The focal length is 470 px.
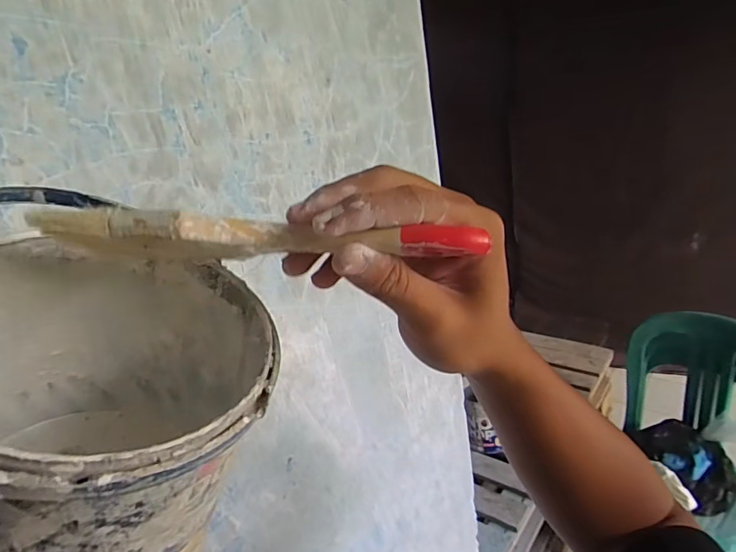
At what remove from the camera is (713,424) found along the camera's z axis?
1.309 meters

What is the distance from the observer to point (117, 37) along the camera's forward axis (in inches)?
14.75

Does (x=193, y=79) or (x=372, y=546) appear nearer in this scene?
(x=193, y=79)

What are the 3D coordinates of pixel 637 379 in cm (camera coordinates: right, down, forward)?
(84.1, 32.3, 139.1)

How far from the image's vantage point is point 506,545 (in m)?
1.152

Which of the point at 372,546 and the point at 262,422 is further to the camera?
the point at 372,546

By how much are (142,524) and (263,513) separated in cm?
36.8

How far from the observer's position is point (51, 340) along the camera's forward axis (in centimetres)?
30.4

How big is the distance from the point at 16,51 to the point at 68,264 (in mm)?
168

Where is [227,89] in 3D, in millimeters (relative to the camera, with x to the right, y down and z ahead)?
(-128, -173, 444)

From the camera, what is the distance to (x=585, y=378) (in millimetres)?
1741

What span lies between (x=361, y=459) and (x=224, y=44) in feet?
1.726

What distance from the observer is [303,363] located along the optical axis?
1.828 ft

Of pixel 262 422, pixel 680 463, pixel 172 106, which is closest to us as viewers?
pixel 172 106

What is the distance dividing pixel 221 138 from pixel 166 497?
33.0 centimetres

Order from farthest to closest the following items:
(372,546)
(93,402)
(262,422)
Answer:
(372,546)
(262,422)
(93,402)

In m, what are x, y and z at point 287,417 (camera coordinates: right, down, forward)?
(-0.091, 0.162, 0.547)

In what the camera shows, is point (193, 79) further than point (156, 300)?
Yes

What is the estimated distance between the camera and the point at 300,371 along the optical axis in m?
0.556

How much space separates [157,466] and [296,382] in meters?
0.373

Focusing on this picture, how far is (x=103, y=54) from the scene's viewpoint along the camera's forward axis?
37.0 centimetres

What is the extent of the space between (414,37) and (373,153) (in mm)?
173

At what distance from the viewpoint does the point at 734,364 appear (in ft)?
3.888
